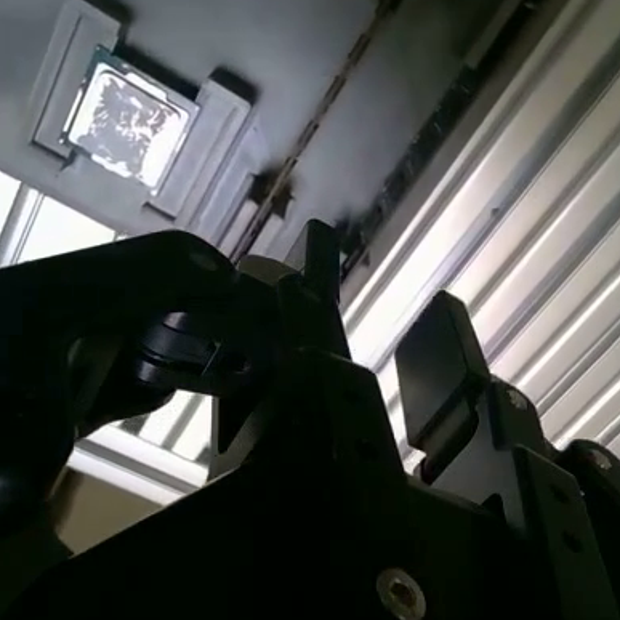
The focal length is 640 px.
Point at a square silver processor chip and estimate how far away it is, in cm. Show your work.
Pixel: (128, 124)
Opposite edges: (79, 96), (180, 147)
Size in the image = √((180 − 79)² + (147 − 96)²) = 113 px
True size ≈ 3.7 cm
Distance from the camera = focal length × true size ÷ size in the image = 640 × 3.7 ÷ 113 = 21.0 cm
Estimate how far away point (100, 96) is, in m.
0.210
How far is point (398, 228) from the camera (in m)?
0.248
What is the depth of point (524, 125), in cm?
23.5
